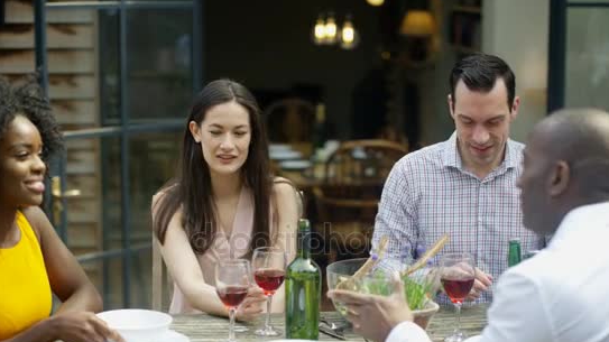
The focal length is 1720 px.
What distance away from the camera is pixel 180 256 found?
14.8ft

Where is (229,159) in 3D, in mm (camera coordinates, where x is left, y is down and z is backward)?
(203, -30, -4644)

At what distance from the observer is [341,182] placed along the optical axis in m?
9.64

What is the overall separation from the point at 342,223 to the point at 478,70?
16.8ft

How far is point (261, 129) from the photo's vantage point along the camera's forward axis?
4.83 metres

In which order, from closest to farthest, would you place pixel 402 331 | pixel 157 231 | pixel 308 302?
pixel 402 331, pixel 308 302, pixel 157 231

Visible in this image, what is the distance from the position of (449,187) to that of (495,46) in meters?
5.34

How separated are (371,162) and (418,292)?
6.38 m

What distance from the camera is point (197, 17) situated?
708cm

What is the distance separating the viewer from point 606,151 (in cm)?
284

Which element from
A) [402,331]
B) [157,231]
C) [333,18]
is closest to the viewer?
[402,331]

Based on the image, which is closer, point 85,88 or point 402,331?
point 402,331

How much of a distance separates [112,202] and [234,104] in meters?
2.29

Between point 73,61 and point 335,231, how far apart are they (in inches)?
125

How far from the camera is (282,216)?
4.81m

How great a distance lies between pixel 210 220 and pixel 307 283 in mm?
946

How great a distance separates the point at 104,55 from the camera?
6.79 meters

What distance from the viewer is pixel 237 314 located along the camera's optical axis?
13.2 ft

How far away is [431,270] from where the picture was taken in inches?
143

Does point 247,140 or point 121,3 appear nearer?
point 247,140

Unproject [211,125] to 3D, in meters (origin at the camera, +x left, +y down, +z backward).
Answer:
(0.26, -0.13, -4.71)

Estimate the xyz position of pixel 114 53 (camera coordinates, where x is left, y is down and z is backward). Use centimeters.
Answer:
(75, -47, -680)

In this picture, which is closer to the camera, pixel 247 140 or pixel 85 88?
pixel 247 140
